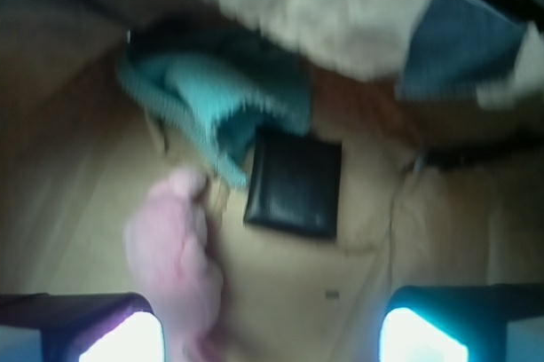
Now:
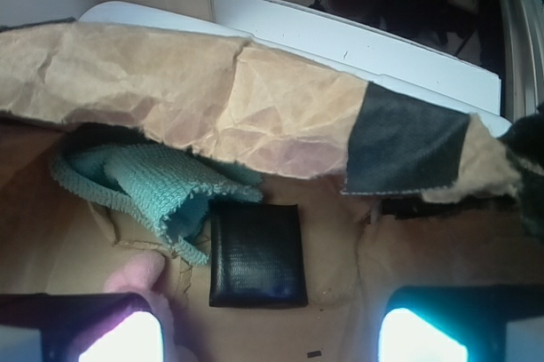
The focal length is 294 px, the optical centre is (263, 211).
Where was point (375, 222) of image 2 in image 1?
[418, 172]
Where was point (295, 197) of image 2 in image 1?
[341, 137]
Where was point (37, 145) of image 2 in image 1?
[109, 37]
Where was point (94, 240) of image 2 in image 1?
[144, 150]
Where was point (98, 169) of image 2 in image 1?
[159, 75]
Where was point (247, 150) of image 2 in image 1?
[310, 31]
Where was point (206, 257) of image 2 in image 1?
[245, 178]
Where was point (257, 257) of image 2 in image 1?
[295, 184]
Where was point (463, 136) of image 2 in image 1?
[521, 37]
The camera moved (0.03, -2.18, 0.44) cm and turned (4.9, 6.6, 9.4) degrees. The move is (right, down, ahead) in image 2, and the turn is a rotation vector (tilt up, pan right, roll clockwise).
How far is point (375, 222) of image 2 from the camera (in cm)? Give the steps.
Same point in image 1: (418, 172)
Lens distortion: small
Corrected for the turn = (418, 172) rotated by (-4.9, -6.6, -9.4) degrees = (370, 178)
Parallax in y = 178 - 222 = -44 px
Pixels from centre = 178 - 211 = -33 px
Depth = (focal length * move down - pixels from centre * move ahead) / parallax = (294 * (-2.18) - (-33) * 0.44) / (-44) = (-640.92 - (-14.52)) / (-44) = -626.4 / (-44) = 14.2 cm
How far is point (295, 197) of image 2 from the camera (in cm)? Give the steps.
Same point in image 1: (341, 137)
Lens distortion: small
Corrected for the turn = (341, 137) rotated by (-4.9, -6.6, -9.4) degrees = (294, 156)
Parallax in y = 156 - 197 = -41 px
Pixels from centre = 156 - 211 = -55 px
Depth = (focal length * move down - pixels from centre * move ahead) / parallax = (294 * (-2.18) - (-55) * 0.44) / (-41) = (-640.92 - (-24.2)) / (-41) = -616.72 / (-41) = 15.0 cm
